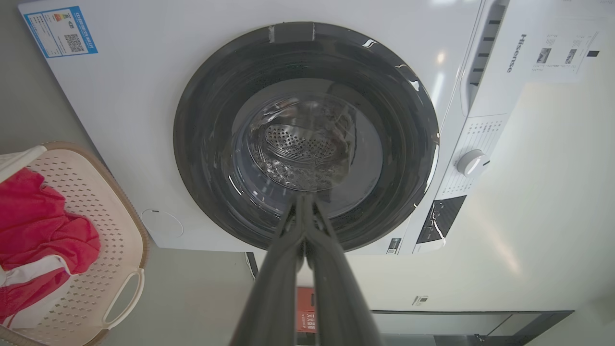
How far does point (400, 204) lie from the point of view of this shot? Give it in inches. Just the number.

20.8

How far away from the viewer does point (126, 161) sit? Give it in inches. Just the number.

21.2

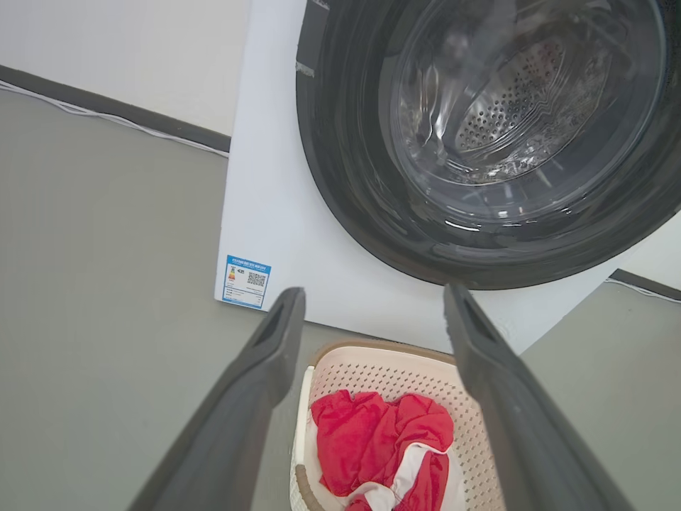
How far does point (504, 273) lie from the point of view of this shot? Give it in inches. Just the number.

20.1

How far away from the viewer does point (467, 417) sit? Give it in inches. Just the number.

21.9

